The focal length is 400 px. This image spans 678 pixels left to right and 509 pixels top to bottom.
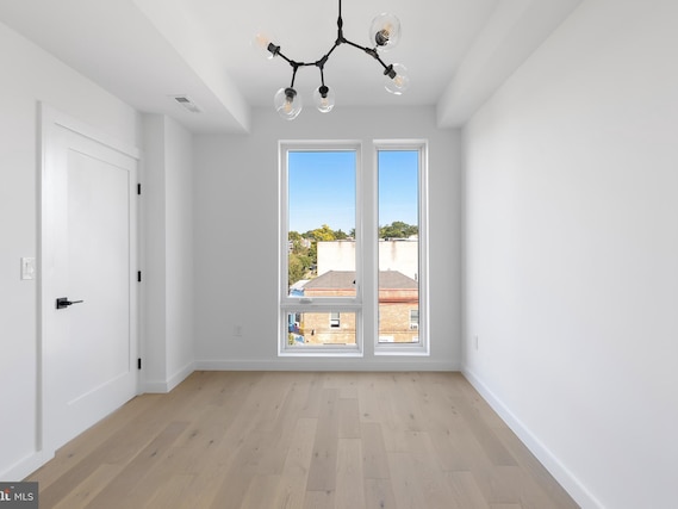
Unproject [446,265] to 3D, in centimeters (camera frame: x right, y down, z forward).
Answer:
(110, 11, 407)

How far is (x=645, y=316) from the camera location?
1544 mm

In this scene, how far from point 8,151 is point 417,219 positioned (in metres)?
3.41

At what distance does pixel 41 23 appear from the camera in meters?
2.08

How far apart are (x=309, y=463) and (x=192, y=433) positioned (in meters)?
0.92

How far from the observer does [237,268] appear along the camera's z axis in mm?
4112

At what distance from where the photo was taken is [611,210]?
174 cm

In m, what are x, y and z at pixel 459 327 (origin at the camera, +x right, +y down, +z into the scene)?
(1.23, 0.74, 4.07)

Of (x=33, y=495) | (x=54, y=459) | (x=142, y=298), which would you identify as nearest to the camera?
(x=33, y=495)

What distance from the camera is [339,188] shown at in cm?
432

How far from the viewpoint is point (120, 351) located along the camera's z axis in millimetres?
3226

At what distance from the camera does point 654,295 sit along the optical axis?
150cm

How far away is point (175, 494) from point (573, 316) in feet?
7.32

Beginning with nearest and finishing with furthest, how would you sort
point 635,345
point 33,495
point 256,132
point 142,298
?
point 635,345, point 33,495, point 142,298, point 256,132

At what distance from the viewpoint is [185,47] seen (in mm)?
2472

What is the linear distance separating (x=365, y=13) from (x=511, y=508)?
287 centimetres

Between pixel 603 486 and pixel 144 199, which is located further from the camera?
pixel 144 199

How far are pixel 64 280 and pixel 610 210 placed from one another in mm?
3100

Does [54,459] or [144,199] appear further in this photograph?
[144,199]

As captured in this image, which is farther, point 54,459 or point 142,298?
point 142,298

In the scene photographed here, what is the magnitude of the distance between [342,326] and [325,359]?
399mm

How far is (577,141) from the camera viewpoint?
78.9 inches

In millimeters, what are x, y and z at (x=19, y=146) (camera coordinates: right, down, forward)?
(-1767, -600, 2187)
